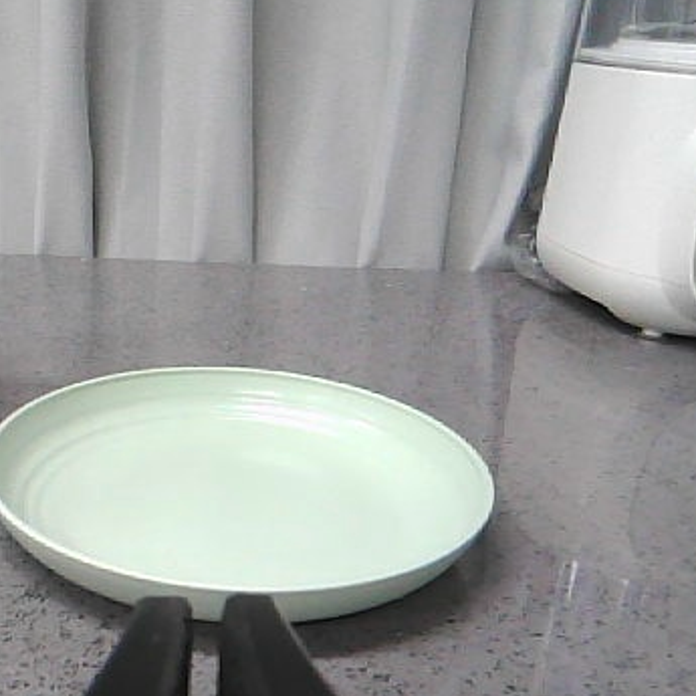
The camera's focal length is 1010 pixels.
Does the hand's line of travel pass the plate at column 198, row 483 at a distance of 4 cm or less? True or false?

false

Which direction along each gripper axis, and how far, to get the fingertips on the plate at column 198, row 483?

0.1 cm left, then 10.4 cm down, then 28.0 cm forward

